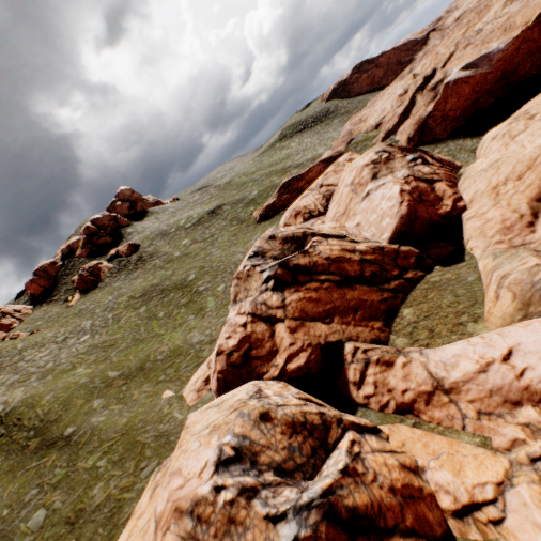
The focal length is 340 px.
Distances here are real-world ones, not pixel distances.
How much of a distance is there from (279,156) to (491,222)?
183 feet

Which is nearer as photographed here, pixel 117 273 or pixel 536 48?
pixel 536 48

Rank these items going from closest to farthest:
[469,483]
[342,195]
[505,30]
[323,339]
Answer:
[469,483]
[323,339]
[342,195]
[505,30]

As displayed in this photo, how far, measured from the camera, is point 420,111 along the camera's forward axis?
142 ft

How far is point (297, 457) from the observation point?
12.9 meters

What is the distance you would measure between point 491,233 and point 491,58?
27.8 meters

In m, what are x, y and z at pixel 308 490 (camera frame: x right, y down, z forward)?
(1.27, 7.34, 10.80)

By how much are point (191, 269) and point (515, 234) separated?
115 feet

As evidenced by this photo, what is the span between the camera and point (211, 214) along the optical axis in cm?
6073

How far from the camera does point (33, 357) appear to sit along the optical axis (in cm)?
4231

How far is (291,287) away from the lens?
22702 mm

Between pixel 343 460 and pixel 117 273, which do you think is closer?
pixel 343 460

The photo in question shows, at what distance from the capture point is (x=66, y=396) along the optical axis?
3055cm

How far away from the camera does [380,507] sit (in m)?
10.8

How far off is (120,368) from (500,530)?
30742 millimetres

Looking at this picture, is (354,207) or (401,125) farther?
(401,125)

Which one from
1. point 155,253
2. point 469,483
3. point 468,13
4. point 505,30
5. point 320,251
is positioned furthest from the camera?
point 468,13

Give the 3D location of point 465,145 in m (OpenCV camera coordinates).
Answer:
(21.33, -13.45, 37.44)

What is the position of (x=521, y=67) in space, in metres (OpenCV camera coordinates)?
(28.69, -22.97, 39.59)

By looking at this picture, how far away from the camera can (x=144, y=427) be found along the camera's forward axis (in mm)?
24084

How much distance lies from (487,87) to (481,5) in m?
34.5

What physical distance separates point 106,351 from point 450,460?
34.4 m

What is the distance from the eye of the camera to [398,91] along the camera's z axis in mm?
53874
